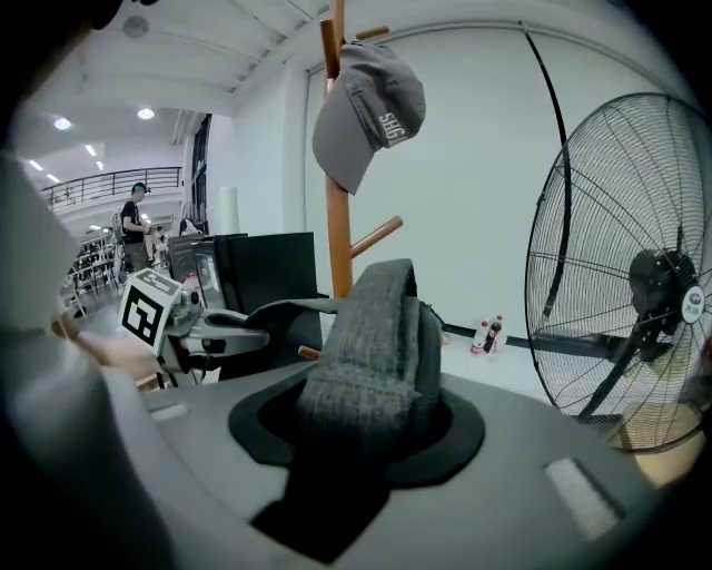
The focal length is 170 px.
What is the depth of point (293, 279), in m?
0.631
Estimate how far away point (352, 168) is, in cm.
19.6
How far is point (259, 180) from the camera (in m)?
1.211
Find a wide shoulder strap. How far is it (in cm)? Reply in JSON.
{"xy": [373, 335], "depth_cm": 7.6}
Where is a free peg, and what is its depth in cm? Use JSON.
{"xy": [377, 237], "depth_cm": 24.1}
